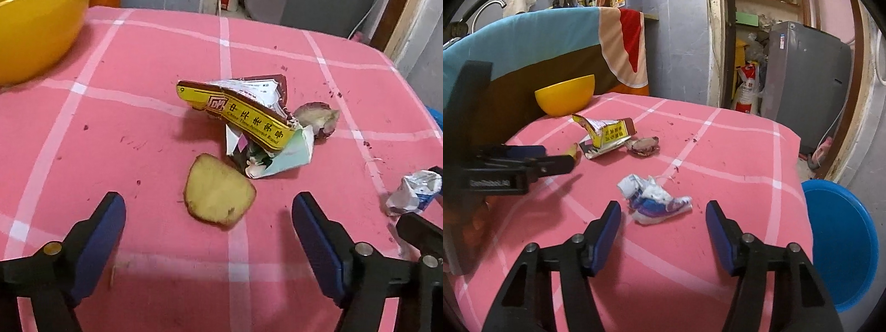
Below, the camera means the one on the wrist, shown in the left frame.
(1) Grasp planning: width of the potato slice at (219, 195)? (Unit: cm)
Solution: 3.4 cm
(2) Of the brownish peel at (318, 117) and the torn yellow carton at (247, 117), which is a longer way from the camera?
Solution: the brownish peel
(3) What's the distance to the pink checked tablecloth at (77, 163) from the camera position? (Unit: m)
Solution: 0.127 m
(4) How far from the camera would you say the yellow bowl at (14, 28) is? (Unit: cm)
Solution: 11.7 cm
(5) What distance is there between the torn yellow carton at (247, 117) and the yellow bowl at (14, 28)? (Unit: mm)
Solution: 149 mm
